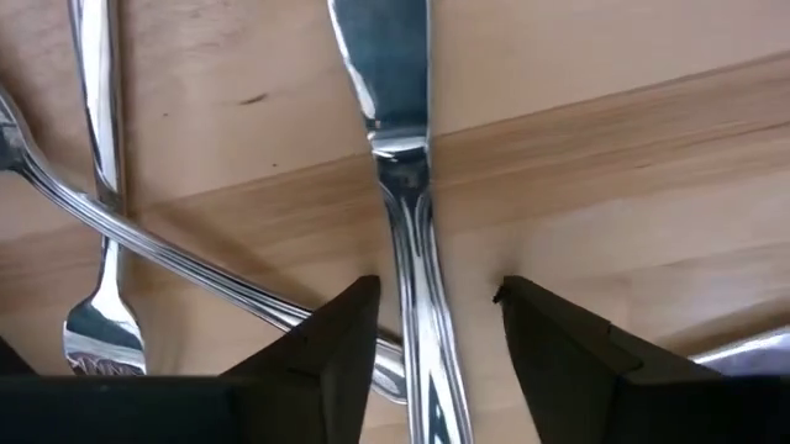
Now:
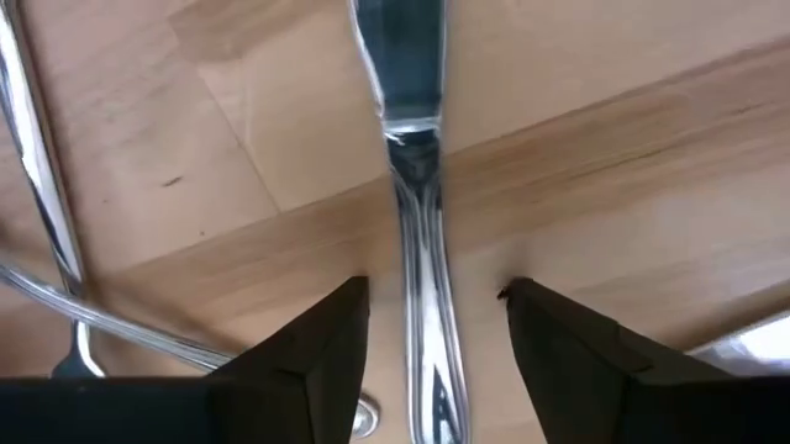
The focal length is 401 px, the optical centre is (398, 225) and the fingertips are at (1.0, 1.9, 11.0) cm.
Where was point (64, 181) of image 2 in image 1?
[123, 83]
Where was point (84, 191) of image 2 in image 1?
[143, 100]
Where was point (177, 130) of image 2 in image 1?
[278, 36]
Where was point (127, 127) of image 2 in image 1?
[214, 26]
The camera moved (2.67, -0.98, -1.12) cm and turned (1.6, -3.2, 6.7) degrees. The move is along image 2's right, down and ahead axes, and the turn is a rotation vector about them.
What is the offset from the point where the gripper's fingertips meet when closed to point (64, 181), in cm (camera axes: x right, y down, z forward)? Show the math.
Same point in image 1: (123, 83)
Lens distortion: small
With the camera's turn undone = (123, 83) rotated by (-1.6, 3.2, -6.7) degrees = (144, 131)
Disparity in x = 144 - 64 = 80 px
Pixels from centre = 144 - 398 = -254 px
Depth = (focal length * move right - pixels from centre * move ahead) / disparity = (401 * 2.67 - (-254) * (-1.12)) / 80 = (1070.67 - 284.48) / 80 = 786.19 / 80 = 9.8 cm
Right of the camera = (x - centre x) * depth / focal length = (64 - 398) * 9.8 / 401 = -8.2 cm
Down from the camera = (y - centre y) * depth / focal length = (181 - 225) * 9.8 / 401 = -1.1 cm
From the fingertips = (right, down, depth) - fingertips = (-8.2, -1.1, 9.8) - (1.0, 1.9, 11.0) = (-9.2, -3.0, -1.2) cm
If I closed now, would that point be between the fingertips? no
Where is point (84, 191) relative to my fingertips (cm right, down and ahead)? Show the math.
Same point in image 1: (143, 100)
Lens distortion: small
With the camera's turn undone = (143, 100) rotated by (-1.6, 3.2, -6.7) degrees = (164, 144)
Disparity in x = 164 - 84 = 80 px
Pixels from centre = 164 - 398 = -234 px
Depth = (focal length * move right - pixels from centre * move ahead) / disparity = (401 * 2.67 - (-234) * (-1.12)) / 80 = (1070.67 - 262.08) / 80 = 808.59 / 80 = 10.1 cm
Right of the camera = (x - centre x) * depth / focal length = (84 - 398) * 10.1 / 401 = -7.9 cm
Down from the camera = (y - centre y) * depth / focal length = (191 - 225) * 10.1 / 401 = -0.9 cm
From the fingertips = (right, down, depth) - fingertips = (-7.9, -0.9, 10.1) - (1.0, 1.9, 11.0) = (-8.9, -2.8, -0.9) cm
If I closed now, would that point be between the fingertips? no
